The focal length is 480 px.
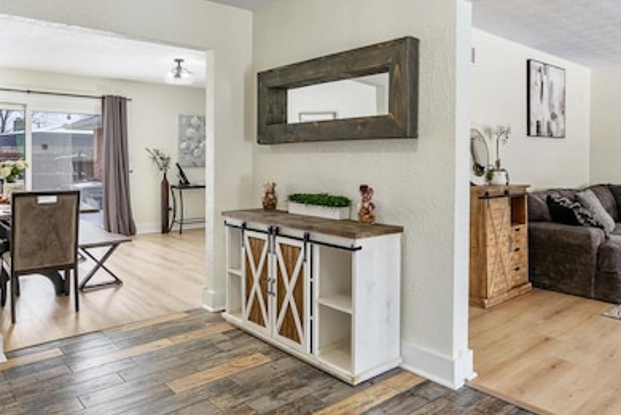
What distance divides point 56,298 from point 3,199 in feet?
4.71

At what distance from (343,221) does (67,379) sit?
1.74 metres

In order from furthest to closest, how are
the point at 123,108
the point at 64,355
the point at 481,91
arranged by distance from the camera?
the point at 123,108 > the point at 481,91 > the point at 64,355

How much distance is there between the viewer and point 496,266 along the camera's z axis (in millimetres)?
3900

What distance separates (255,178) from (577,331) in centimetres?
260

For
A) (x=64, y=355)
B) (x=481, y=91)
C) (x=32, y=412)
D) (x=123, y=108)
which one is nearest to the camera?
(x=32, y=412)

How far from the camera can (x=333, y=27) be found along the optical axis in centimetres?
308

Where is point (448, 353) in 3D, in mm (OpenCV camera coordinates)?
(729, 765, 2562)

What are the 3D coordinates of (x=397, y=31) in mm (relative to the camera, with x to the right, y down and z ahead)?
(504, -1026, 2672)

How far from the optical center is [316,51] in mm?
3222

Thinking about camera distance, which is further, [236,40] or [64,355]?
[236,40]

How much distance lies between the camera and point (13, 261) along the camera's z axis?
3.56m

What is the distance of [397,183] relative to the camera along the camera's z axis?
277cm

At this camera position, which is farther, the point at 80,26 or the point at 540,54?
the point at 540,54

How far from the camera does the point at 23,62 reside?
5.89 m

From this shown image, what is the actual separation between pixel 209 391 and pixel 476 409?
4.30ft

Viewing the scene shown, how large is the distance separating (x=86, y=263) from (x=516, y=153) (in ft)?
15.5

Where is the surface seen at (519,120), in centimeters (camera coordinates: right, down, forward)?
(221, -93, 492)

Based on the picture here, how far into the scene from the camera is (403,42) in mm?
2528

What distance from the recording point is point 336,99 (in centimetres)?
311

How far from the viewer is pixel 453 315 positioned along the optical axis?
254cm

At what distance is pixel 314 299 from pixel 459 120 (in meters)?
1.27

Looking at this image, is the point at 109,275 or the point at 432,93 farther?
the point at 109,275
